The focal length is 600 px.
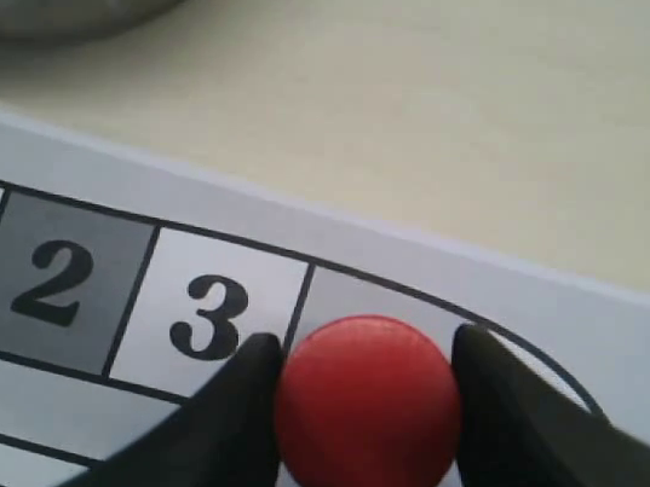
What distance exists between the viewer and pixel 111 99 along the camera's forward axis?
0.18m

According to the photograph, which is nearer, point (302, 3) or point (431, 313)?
point (431, 313)

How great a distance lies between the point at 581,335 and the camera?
0.16 meters

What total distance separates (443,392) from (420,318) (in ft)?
0.19

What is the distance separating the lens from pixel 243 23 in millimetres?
184

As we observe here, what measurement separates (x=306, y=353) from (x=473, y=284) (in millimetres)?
71

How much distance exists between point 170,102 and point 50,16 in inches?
1.47

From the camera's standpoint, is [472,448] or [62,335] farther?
[62,335]

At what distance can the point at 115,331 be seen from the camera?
16.7 centimetres

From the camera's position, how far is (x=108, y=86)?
7.20 inches

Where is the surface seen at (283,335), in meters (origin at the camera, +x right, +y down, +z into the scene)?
(-0.011, 0.025, 0.164)

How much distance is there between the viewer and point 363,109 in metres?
0.18

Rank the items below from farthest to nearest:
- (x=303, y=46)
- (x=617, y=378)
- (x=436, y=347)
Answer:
(x=303, y=46) → (x=617, y=378) → (x=436, y=347)

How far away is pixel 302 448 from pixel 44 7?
0.13 metres

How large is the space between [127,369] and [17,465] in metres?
0.04

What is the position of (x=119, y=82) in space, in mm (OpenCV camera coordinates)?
(-62, -49, 183)

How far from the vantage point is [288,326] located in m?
0.16

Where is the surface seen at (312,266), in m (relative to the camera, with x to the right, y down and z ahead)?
(-0.003, 0.006, 0.167)

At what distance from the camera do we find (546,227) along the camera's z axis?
0.543 feet

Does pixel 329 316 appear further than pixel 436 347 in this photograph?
Yes

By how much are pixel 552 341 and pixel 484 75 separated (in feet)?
0.26

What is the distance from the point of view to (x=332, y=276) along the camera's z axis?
0.543 ft

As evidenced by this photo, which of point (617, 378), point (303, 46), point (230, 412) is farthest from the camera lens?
point (303, 46)
